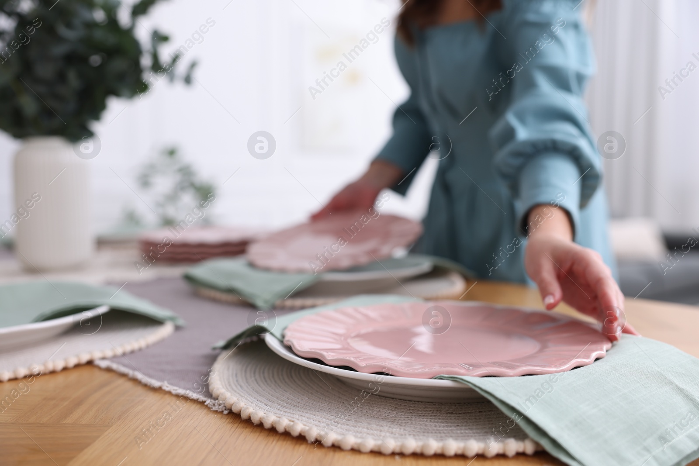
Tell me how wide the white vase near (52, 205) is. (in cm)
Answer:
about 10.7 centimetres
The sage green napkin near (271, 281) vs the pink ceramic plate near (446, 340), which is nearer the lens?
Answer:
the pink ceramic plate
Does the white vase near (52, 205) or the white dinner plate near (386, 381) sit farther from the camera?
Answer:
the white vase
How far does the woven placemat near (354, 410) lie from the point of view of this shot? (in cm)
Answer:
about 51.8 centimetres
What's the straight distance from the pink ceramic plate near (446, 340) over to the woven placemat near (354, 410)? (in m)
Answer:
about 0.118 metres
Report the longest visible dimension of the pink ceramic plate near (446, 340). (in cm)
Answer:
about 25.9 centimetres
